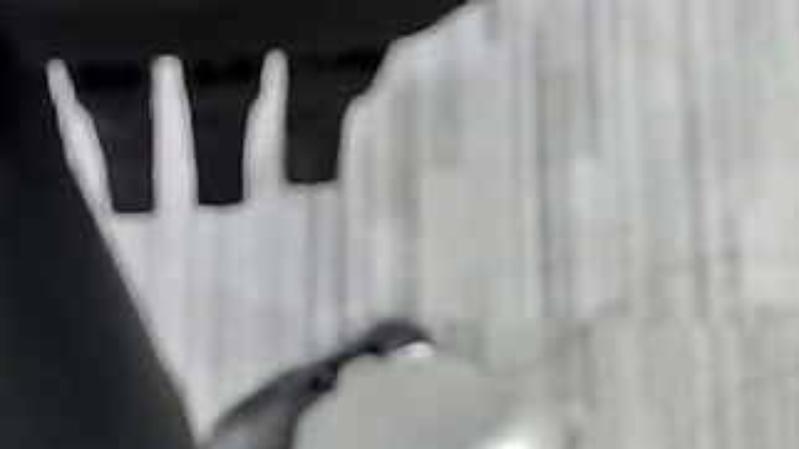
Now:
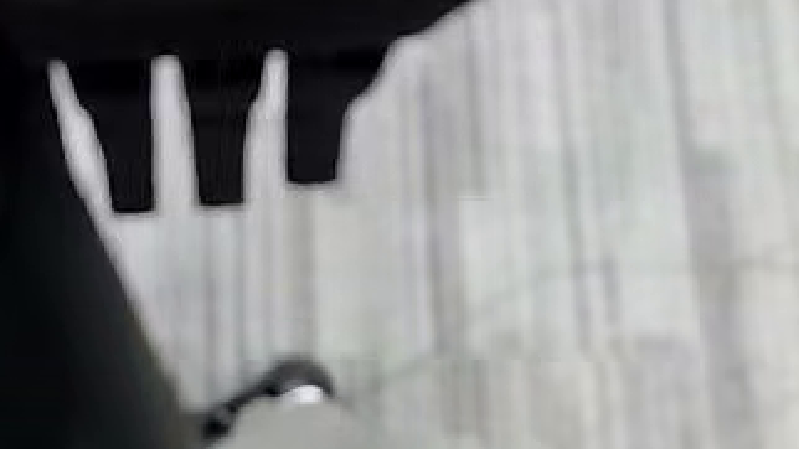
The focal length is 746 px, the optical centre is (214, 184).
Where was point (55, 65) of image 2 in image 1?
on the gripper
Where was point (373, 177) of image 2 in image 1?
[480, 137]
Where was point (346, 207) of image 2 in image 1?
[451, 167]
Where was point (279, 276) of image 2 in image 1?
[382, 236]
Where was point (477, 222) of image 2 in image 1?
[589, 184]
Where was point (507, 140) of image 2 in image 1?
[623, 100]
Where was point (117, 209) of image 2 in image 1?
on the gripper
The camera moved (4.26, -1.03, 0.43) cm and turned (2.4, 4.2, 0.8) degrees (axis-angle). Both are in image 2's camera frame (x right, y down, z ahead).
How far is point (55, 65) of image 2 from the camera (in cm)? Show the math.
Same point in image 1: it moves with the camera, so can't triangulate
Depth by eye: about 7.4 cm
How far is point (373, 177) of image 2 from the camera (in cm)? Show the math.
Same point in image 1: (480, 137)
Lens distortion: small
Without the rotation = (480, 137) rotated by (-2.4, -4.2, -0.8) degrees = (419, 166)
Disparity in x = 419 - 373 = 46 px
Pixels from centre = 419 - 214 = 205 px
Depth = (focal length * move right - pixels from centre * move ahead) / disparity = (746 * 4.26 - 205 * 0.43) / 46 = (3177.96 - 88.15) / 46 = 3089.81 / 46 = 67.2 cm
